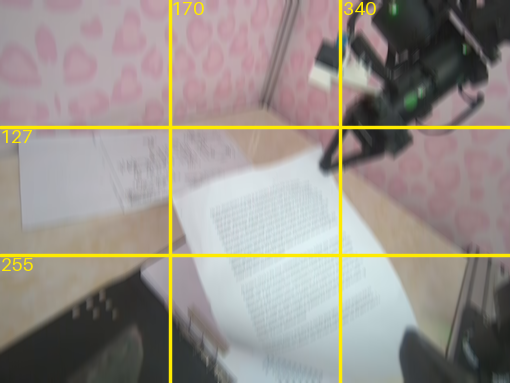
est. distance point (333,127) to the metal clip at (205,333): 666 millimetres
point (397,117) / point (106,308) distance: 402 millimetres
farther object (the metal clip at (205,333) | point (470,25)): the metal clip at (205,333)
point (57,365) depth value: 292 millimetres
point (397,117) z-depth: 289 millimetres
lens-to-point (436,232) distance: 703 millimetres
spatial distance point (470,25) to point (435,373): 320 millimetres
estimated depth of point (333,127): 814 millimetres
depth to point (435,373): 72 millimetres
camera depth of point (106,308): 341 millimetres
